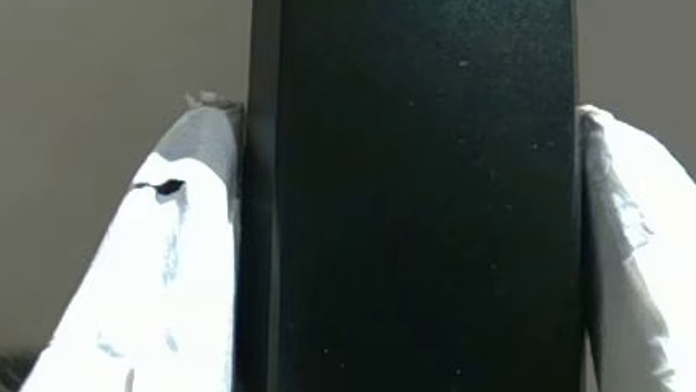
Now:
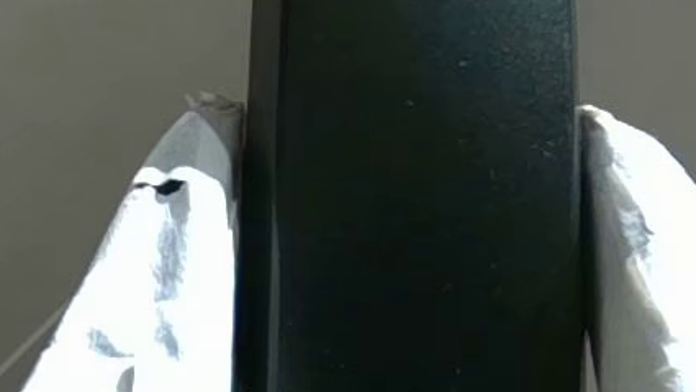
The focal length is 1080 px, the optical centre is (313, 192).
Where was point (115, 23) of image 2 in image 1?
[125, 119]
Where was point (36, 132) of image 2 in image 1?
[73, 229]
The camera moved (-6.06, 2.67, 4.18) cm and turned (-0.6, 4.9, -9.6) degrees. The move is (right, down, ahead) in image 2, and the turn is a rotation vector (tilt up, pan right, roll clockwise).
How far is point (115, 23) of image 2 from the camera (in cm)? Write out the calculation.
Match in image 1: (125, 119)
Lens distortion: small
With the camera's turn undone = (125, 119) rotated by (0.6, -4.9, 9.6) degrees = (45, 67)
Shift in x = 45 - 115 = -70 px
Pixels from centre = 45 - 313 = -268 px
Depth = (focal length * move right - pixels from centre * move ahead) / shift = (1080 * (-6.06) - (-268) * 4.18) / (-70) = (-6544.8 - (-1120.24)) / (-70) = -5424.56 / (-70) = 77.5 cm
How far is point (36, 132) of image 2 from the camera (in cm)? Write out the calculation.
Match in image 1: (73, 229)
Lens distortion: small
With the camera's turn undone = (73, 229) rotated by (0.6, -4.9, 9.6) degrees = (-28, 169)
Shift in x = -28 - 36 = -64 px
Pixels from centre = -28 - 313 = -341 px
Depth = (focal length * move right - pixels from centre * move ahead) / shift = (1080 * (-6.06) - (-341) * 4.18) / (-64) = (-6544.8 - (-1425.38)) / (-64) = -5119.42 / (-64) = 80.0 cm
